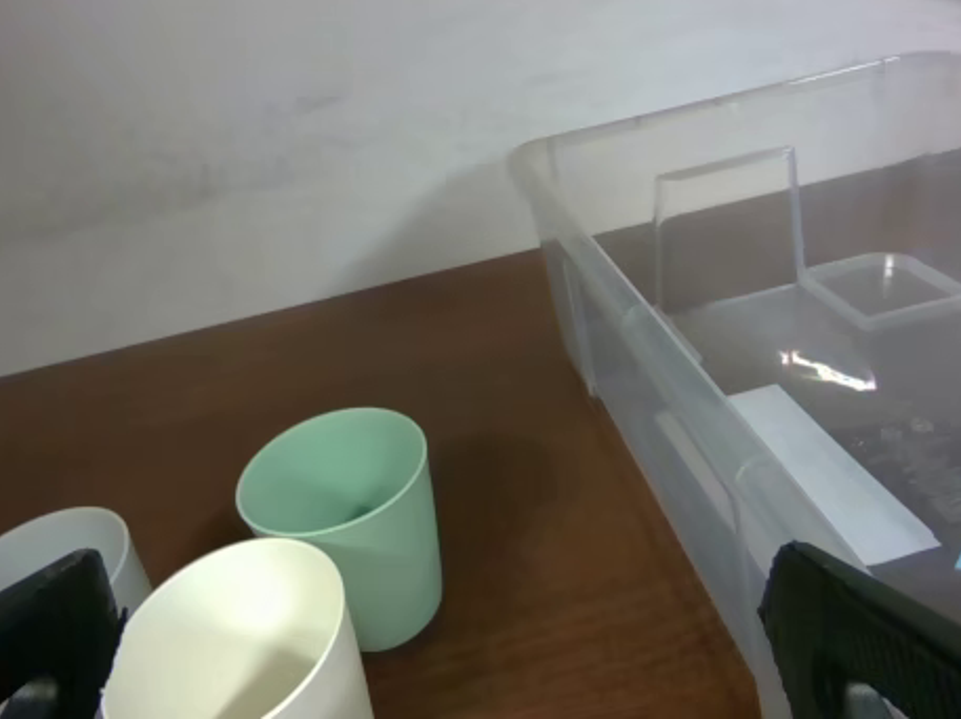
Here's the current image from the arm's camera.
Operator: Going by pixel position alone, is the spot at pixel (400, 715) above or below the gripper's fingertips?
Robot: below
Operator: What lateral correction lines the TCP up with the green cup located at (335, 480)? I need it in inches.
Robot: left by 2.0
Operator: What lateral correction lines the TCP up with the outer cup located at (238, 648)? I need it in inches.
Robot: left by 3.1
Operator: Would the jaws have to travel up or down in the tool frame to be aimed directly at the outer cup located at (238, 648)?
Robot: down
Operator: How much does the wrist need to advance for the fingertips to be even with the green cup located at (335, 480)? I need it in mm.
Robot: 188
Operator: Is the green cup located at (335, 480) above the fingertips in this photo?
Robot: yes
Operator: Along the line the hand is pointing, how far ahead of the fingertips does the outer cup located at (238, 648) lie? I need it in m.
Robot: 0.108
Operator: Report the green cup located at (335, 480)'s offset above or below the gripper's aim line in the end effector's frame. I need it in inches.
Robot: down by 5.0
